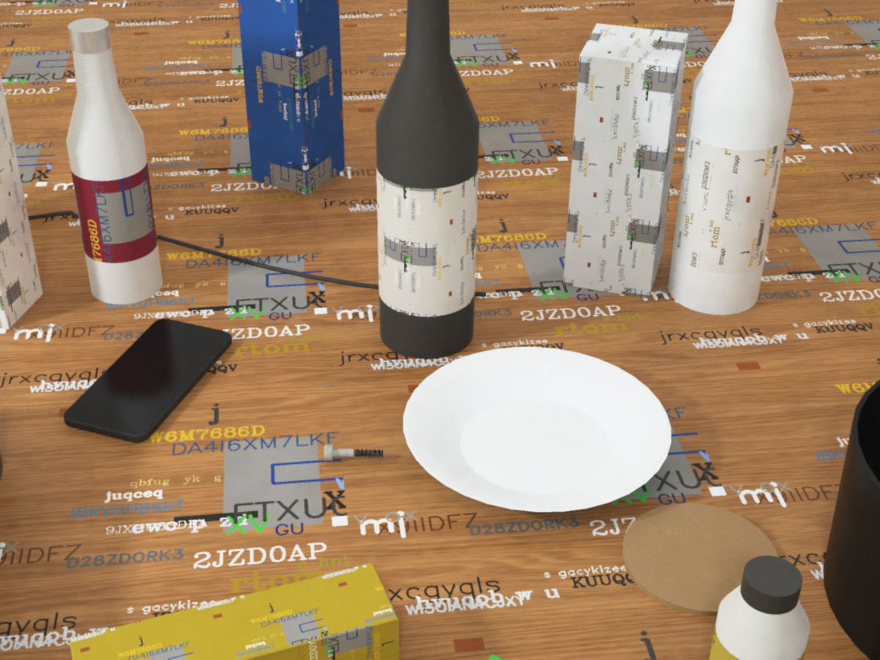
Measure the straight-line distance from the bolt at (x=349, y=452) to the coaster at (x=691, y=554). Measure in millimeters.

About 244 millimeters.

Measure the straight-line distance from the bottle at (x=763, y=614) to the spot at pixel (x=442, y=527). Measure in millimeters.

About 248 millimeters.

Measure the straight-line distance from the spot at pixel (x=722, y=601) to the box at (x=622, y=158). Measure in millimeters.

About 436 millimeters.

Measure the straight-line distance from the spot at pixel (x=240, y=271) to the spot at pixel (x=781, y=474). Measure in millimeters.

About 491 millimeters.

Measure the straight-line distance from the spot at pixel (x=398, y=218) to the spot at pixel (x=146, y=82). Measure in millimeters.

About 632 millimeters.

How much farther from the camera is the box at (x=622, y=158) than the coaster at (x=691, y=554) (millimeters)?

About 200 millimeters.

Say whether the bolt at (x=349, y=452) sits closer to the lens than the bottle at (x=763, y=614) does. Reply YES or NO.

NO.

Is the spot at pixel (x=240, y=271) less than 3000 millimeters away from where the picture was taken? Reply YES or NO.

YES.

